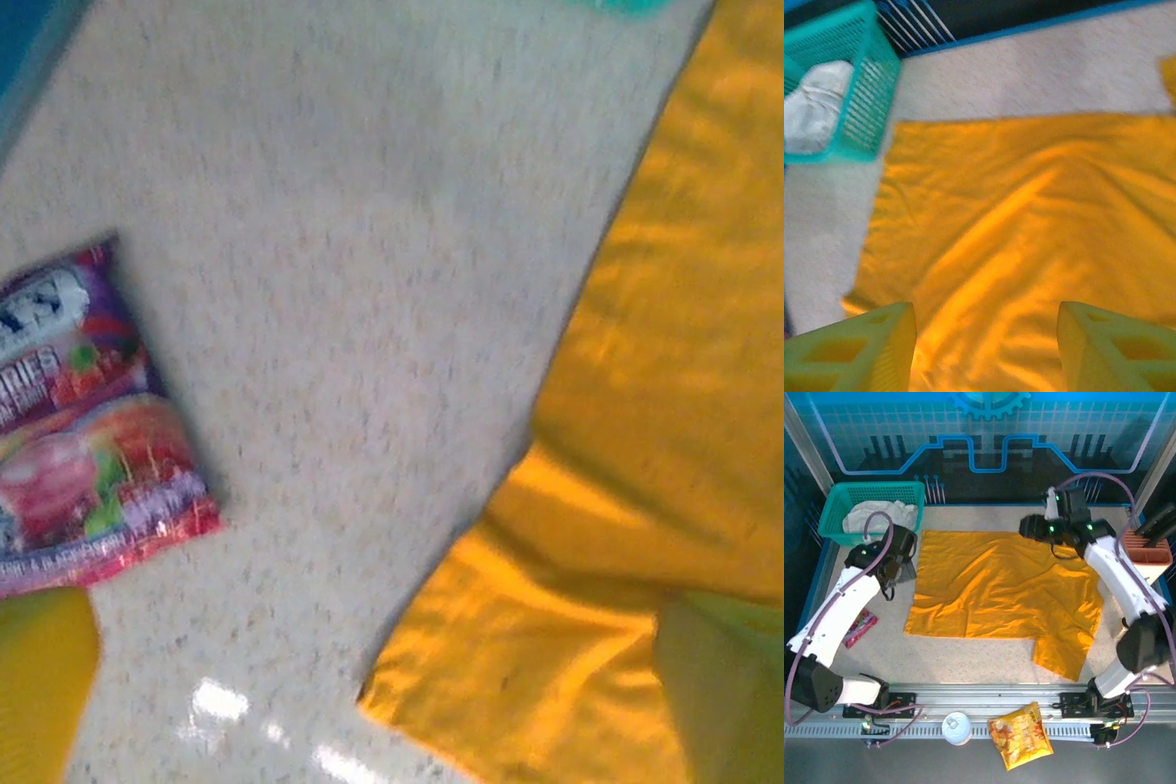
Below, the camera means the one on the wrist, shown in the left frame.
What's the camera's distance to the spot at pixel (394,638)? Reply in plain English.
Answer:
I'd estimate 11.2 inches.
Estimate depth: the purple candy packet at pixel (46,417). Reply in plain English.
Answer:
Maybe 11.0 inches.
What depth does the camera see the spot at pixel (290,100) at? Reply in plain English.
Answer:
Around 12.7 inches.
